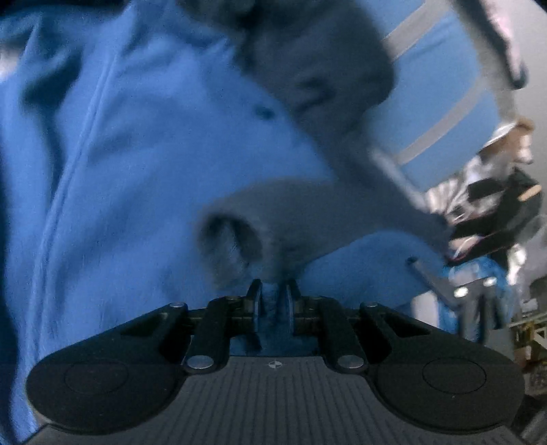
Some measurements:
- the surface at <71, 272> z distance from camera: 112 millimeters
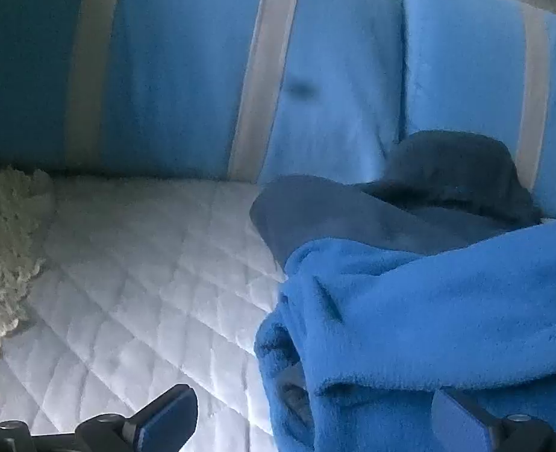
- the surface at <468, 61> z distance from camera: 540 millimeters
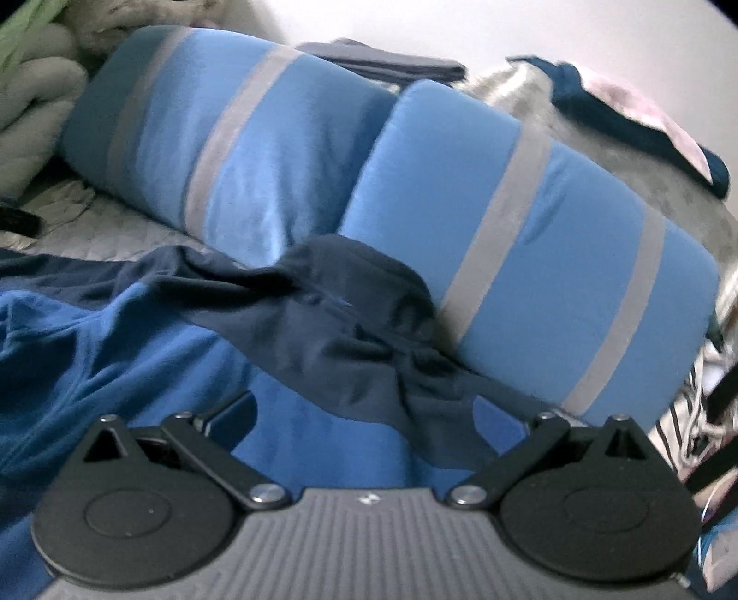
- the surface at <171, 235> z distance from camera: 462 millimeters
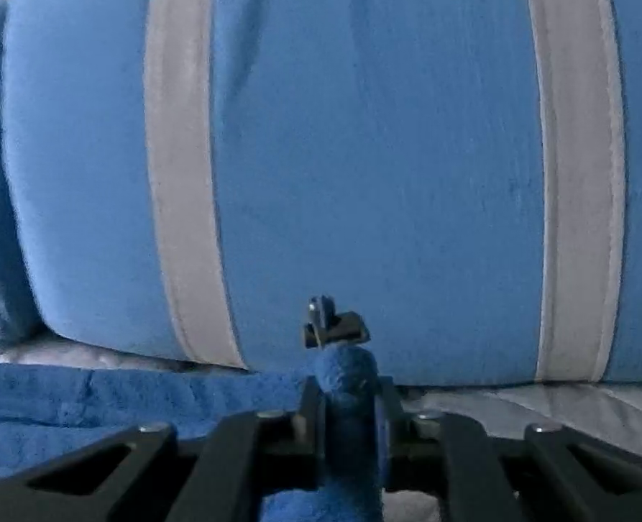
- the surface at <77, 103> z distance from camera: 319 millimeters
